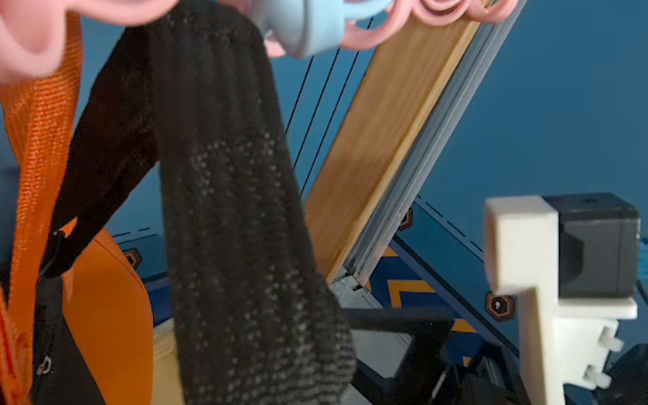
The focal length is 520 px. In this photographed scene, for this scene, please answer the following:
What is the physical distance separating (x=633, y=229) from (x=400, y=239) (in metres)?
0.695

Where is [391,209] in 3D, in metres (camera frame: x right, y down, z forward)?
(0.101, 0.013, 0.863)

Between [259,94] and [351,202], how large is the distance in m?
0.286

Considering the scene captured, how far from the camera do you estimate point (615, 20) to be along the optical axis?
2.128 ft

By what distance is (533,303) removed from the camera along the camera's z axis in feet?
0.659

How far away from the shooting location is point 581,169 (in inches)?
27.16

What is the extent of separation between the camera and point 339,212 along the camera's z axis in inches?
15.45

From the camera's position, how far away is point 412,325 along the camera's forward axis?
0.280 m

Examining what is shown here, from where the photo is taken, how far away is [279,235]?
0.090 meters

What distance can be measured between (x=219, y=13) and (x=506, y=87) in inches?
27.18

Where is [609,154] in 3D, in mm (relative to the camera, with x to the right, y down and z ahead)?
(326, -49, 667)

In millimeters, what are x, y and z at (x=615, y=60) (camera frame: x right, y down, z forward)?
(321, -146, 652)

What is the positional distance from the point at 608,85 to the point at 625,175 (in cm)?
9.9

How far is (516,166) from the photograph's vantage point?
74.4 centimetres

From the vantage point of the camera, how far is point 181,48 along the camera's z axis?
0.098 meters

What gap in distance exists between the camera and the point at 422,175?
82.4 cm
